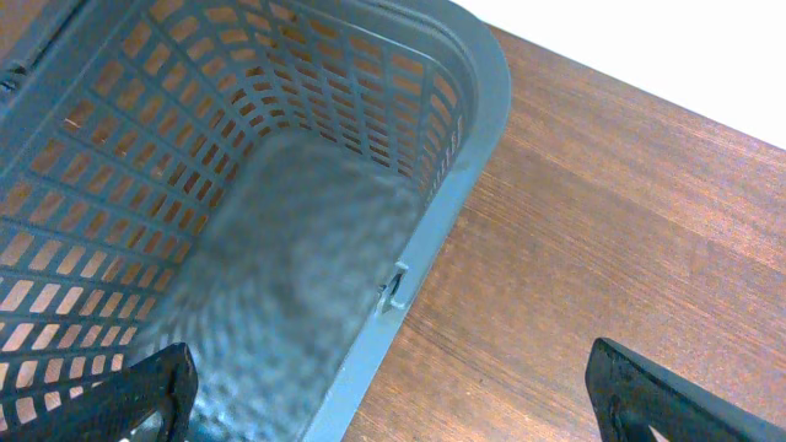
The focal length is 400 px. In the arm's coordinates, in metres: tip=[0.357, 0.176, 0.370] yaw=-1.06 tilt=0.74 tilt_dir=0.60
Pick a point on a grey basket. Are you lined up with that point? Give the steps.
Grey basket: at (321, 106)
Going straight down, the gripper lands at: (419, 341)
Error right in the image ≈ -0.099 m
Error up in the image ≈ 0.238 m
Image right, in the arm's axes = (cos(yaw), sin(yaw)) = (cos(-1.06), sin(-1.06)) = (0.489, -0.872)
Image up, in the arm's axes = (-sin(yaw), cos(yaw)) = (0.872, 0.489)
Move = error right * image right + error up * image up = -0.099 * (0.489, -0.872) + 0.238 * (0.872, 0.489) = (0.159, 0.203) m
New position = tip + move = (0.357, 0.176) + (0.159, 0.203) = (0.516, 0.379) m
Distance to move = sqrt(0.159^2 + 0.203^2) = 0.258 m
Lined up (within 0.02 m)? 0.258 >= 0.02, so no
